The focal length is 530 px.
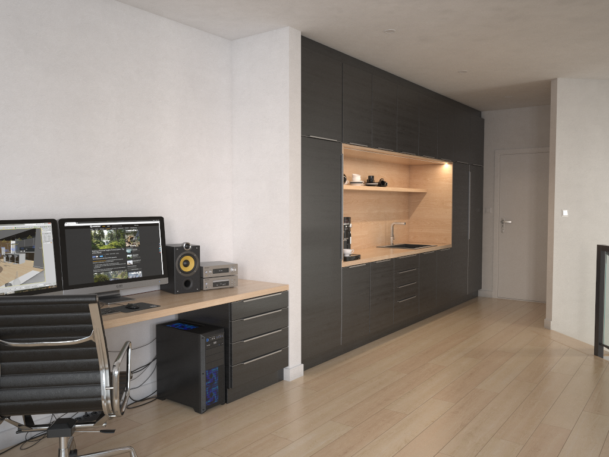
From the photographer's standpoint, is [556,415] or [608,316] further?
[608,316]

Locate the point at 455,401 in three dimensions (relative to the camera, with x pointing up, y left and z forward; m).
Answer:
(-1.20, -1.05, 3.66)

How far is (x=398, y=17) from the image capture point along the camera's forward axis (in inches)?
149

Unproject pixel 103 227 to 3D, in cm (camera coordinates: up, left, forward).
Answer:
(1, 126, 329)

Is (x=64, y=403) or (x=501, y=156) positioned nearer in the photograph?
(x=64, y=403)

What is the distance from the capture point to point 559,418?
3370 millimetres

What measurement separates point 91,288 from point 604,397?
11.7ft

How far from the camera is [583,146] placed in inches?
223

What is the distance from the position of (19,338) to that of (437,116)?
5.20 m

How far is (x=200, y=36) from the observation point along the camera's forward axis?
4050 mm

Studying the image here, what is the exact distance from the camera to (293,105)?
4.03m

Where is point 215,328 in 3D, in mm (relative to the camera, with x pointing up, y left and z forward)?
(-677, 601, 3563)

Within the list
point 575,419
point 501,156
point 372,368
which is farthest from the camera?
point 501,156

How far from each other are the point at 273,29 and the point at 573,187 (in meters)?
3.71

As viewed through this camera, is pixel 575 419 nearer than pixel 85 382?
No

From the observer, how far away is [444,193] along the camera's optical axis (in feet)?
22.2

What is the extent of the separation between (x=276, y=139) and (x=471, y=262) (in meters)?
4.34

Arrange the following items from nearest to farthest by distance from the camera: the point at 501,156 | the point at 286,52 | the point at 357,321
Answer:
the point at 286,52
the point at 357,321
the point at 501,156

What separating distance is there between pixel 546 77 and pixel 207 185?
150 inches

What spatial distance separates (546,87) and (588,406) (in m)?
3.84

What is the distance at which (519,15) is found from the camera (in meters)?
3.72

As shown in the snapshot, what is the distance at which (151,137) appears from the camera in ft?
12.2

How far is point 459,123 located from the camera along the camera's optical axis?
22.4 feet
